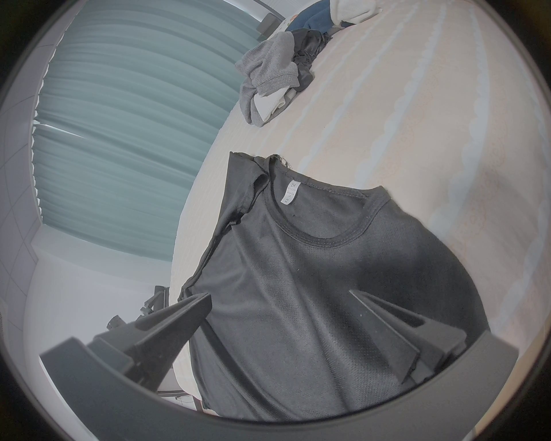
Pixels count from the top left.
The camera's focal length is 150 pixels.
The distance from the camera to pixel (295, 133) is 211 mm.
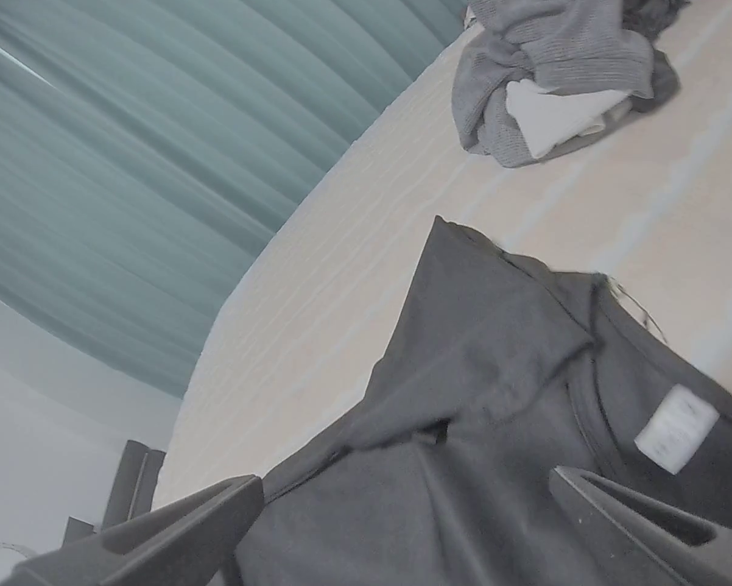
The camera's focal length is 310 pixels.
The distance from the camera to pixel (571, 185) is 200 mm.
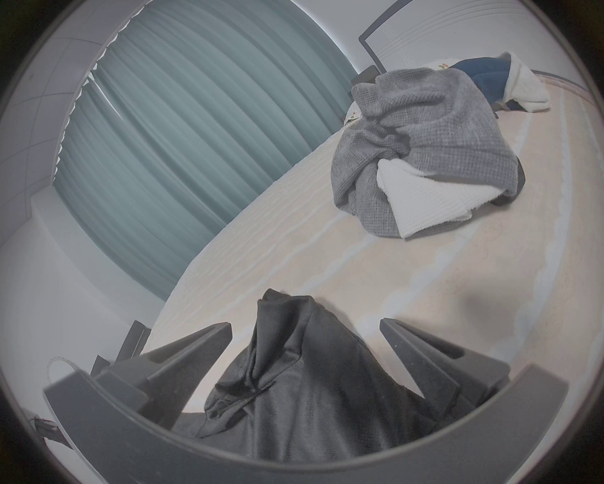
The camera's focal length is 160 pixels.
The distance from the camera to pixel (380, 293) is 121 mm.
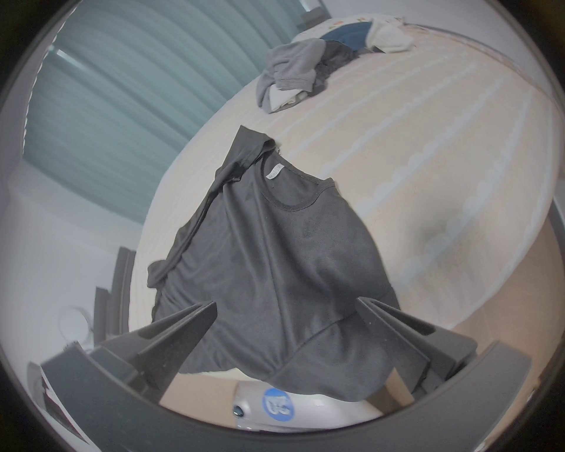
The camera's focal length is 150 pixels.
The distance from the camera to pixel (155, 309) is 329 mm.
